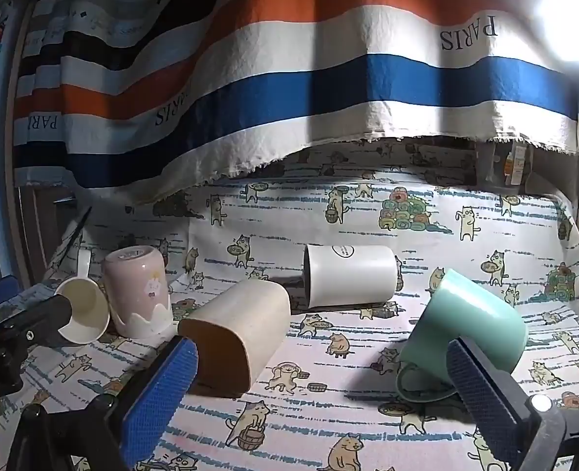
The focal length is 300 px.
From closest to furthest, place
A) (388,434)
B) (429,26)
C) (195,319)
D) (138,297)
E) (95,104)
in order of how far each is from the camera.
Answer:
1. (388,434)
2. (195,319)
3. (138,297)
4. (429,26)
5. (95,104)

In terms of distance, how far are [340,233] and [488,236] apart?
224mm

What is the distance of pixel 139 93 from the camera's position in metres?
0.456

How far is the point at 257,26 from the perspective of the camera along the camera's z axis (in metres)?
0.312

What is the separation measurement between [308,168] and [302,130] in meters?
0.155

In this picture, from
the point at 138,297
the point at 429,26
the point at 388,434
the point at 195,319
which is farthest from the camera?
the point at 429,26

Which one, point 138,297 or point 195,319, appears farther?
point 138,297

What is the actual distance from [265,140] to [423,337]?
276mm

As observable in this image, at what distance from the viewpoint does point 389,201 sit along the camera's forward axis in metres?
0.408

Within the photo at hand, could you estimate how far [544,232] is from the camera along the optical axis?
1.126ft

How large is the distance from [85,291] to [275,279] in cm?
27.4

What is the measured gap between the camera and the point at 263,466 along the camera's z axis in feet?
0.505

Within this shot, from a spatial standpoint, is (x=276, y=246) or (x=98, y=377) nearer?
(x=98, y=377)

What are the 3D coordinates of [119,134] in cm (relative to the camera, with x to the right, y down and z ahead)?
(-31.6, -18.6, 46.7)

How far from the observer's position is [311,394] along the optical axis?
22.4 centimetres

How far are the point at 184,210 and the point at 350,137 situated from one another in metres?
0.301

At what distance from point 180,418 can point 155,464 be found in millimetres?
50

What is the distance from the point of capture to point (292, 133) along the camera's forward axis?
37.3 centimetres

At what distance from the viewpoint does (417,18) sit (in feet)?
1.027

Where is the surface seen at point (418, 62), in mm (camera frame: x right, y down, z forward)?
(168, -239, 333)

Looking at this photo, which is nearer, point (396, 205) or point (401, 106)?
point (401, 106)

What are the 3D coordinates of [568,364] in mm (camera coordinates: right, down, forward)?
(293, 135, 190)

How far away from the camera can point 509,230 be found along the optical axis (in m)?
0.356
